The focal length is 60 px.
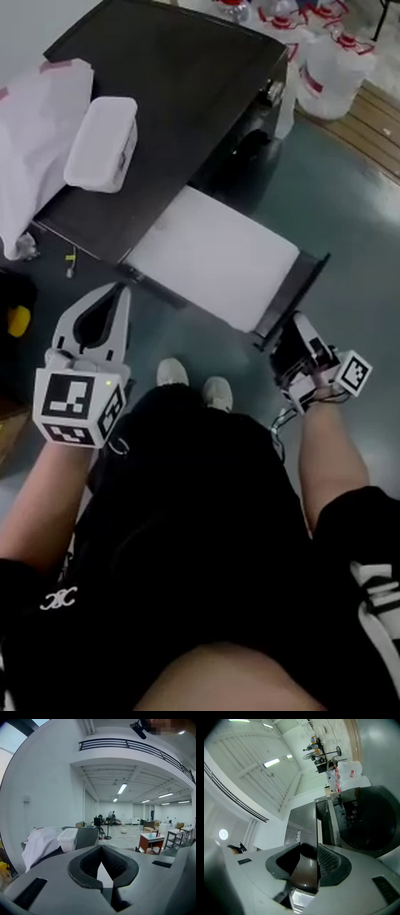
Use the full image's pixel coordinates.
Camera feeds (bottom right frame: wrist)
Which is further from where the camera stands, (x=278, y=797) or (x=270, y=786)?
(x=278, y=797)

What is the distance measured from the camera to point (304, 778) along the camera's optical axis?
3894 mm

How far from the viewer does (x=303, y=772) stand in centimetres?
463.7

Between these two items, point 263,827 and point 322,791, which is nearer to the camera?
point 322,791

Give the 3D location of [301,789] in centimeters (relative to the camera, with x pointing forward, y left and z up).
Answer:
(318.2, 5.9, 158.9)

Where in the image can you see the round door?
(371, 822)

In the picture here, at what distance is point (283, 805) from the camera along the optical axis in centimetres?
257.1

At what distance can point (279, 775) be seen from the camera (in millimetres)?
2678

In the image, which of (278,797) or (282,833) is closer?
(282,833)

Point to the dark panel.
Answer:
(306, 872)

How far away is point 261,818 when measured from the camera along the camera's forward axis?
2.62 meters

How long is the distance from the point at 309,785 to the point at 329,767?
1.52 meters

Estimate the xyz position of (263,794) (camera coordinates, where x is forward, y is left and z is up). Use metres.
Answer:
(1.850, 1.419, 0.789)

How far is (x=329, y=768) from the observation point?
163.2cm

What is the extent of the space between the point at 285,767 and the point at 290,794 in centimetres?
217.8

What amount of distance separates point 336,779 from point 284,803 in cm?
220.6

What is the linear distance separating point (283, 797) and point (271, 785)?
77.3 centimetres

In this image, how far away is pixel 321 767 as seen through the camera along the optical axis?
7.138 feet

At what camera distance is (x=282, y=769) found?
9.343ft
